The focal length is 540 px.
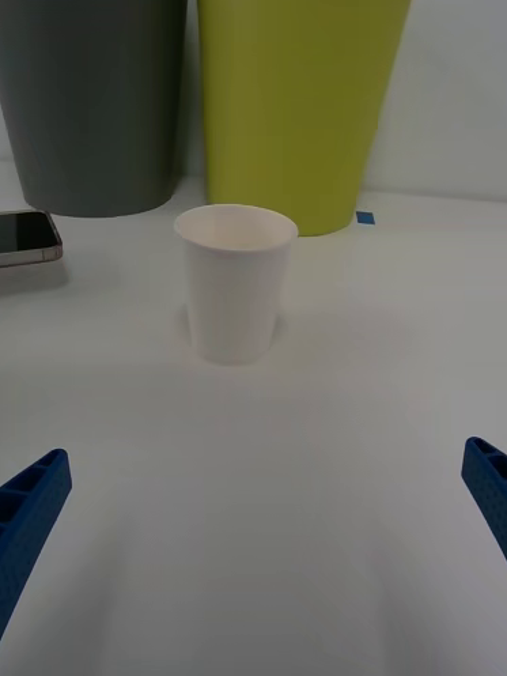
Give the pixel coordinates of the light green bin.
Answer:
(295,87)

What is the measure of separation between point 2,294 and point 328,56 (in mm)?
314

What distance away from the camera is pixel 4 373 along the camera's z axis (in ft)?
1.032

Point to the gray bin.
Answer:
(84,72)

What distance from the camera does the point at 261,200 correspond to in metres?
0.500

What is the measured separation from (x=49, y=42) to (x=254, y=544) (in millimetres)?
421

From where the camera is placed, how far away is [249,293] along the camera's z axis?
11.67 inches

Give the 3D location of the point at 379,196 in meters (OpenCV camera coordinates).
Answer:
(0.156, -0.175, 0.645)

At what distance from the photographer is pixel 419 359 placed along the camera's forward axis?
353 mm

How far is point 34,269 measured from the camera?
42.7 cm

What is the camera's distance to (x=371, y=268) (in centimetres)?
46.8

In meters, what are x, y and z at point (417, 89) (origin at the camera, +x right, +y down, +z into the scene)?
(0.190, -0.287, 0.591)

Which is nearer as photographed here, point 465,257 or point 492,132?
point 465,257

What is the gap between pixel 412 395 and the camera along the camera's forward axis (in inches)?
12.66

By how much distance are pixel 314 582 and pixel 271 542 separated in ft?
0.082

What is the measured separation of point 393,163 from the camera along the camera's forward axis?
646 millimetres

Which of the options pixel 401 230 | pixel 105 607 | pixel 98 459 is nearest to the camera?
pixel 105 607

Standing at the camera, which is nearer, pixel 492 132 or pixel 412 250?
pixel 412 250

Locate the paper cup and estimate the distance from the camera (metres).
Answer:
(235,279), 0.289 metres

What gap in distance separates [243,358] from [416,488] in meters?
0.128
